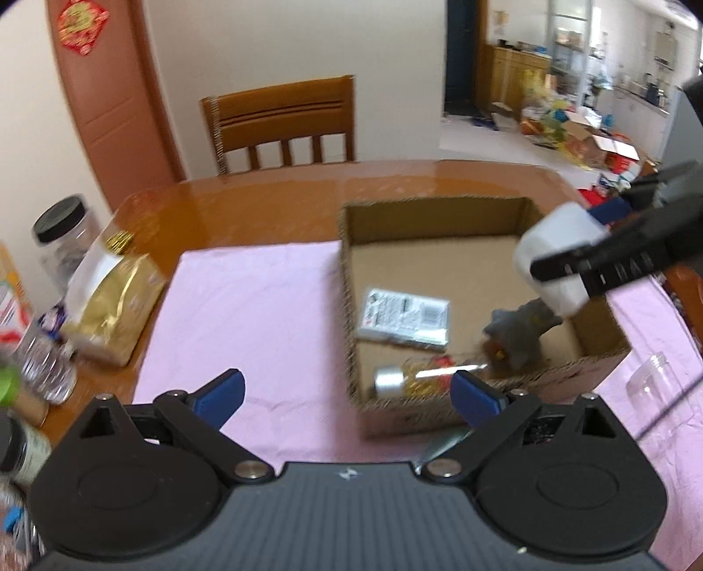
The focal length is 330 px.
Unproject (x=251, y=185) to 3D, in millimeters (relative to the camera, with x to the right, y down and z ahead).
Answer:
(-175, -202, 562)

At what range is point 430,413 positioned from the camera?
0.731 feet

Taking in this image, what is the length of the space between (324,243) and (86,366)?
14.33 inches

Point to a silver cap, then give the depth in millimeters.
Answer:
(389,381), 239 millimeters

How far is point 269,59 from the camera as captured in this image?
5.058 ft

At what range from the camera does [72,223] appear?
1.005ft

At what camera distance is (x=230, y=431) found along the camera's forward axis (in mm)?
267

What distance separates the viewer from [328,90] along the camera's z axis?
695 mm

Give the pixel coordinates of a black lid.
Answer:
(60,218)

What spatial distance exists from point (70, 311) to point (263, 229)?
0.29 meters

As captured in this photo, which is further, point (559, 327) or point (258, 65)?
point (258, 65)

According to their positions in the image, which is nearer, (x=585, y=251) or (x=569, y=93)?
(x=585, y=251)

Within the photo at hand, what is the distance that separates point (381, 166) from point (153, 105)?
1892 mm

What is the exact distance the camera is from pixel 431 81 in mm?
1685

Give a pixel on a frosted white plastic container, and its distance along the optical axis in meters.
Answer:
(557, 228), 0.195 meters

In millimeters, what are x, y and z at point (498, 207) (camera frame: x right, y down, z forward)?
(197, -114, 383)

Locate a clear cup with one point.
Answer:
(655, 382)

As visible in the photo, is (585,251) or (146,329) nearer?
(585,251)

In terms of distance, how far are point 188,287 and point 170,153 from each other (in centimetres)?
198.7

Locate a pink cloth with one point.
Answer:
[264, 308]

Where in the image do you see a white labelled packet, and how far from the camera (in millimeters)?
(404, 316), 308 millimeters

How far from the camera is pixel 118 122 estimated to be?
4.259 ft

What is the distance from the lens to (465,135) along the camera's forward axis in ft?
8.62
